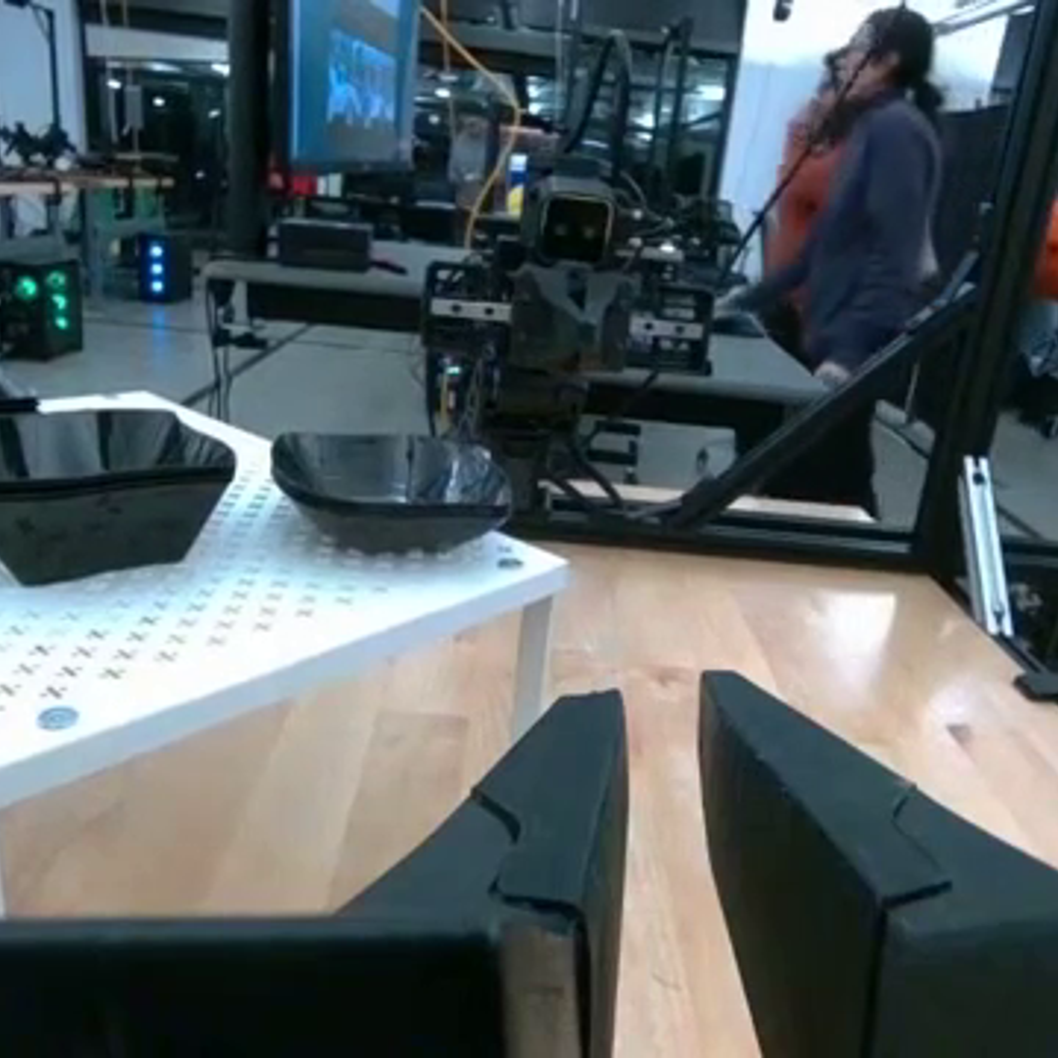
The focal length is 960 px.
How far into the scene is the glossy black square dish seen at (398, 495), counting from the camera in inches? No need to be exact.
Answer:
14 inches.
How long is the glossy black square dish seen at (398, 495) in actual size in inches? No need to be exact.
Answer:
3 inches or so.
